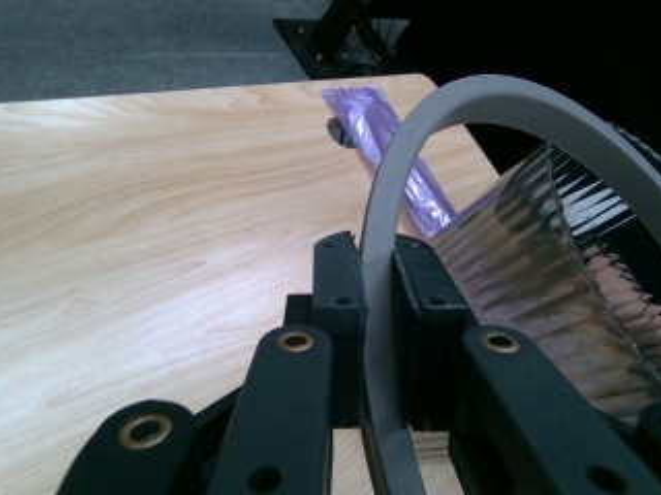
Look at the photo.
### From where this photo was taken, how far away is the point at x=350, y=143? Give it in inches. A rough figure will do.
Estimated at 22 inches.

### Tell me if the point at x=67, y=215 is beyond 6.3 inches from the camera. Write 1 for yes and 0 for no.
1

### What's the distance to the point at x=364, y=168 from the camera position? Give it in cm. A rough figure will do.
55 centimetres.

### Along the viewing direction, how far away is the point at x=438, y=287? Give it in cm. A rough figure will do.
8 centimetres from the camera.

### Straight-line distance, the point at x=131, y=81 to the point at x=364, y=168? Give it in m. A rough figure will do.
Around 1.01 metres.

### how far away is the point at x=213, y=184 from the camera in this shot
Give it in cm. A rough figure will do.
Its depth is about 43 centimetres.

